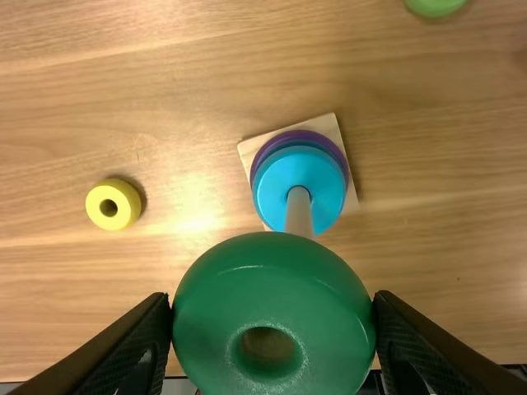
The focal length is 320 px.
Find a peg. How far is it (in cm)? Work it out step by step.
Position in the image: (299, 216)
Endpoints: (286, 212), (310, 212)
Size in the image = 310 - 286 = 24 px
True size ≈ 1.3 cm
Distance from the camera = focal length × true size / size in the image = 320 × 1.3 / 24 = 17.3 cm
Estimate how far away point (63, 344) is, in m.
0.365
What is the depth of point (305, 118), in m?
0.275
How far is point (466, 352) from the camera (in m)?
0.058
